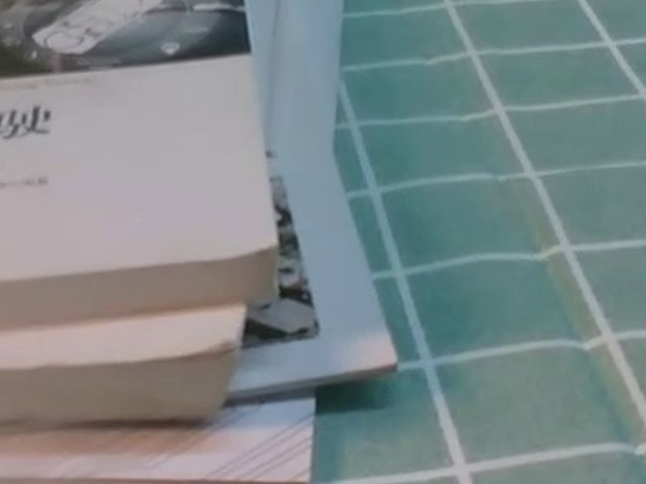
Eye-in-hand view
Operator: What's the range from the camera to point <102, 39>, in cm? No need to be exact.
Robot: Roughly 44 centimeters from the viewpoint.
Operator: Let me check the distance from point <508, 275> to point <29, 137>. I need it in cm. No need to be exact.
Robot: approx 13 centimeters
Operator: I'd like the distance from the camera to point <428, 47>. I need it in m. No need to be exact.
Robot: Point <428, 47> sits about 0.52 meters away.
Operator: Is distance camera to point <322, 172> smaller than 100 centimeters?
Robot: Yes
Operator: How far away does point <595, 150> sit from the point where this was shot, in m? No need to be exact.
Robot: Approximately 0.46 meters.
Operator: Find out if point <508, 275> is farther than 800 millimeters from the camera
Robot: No
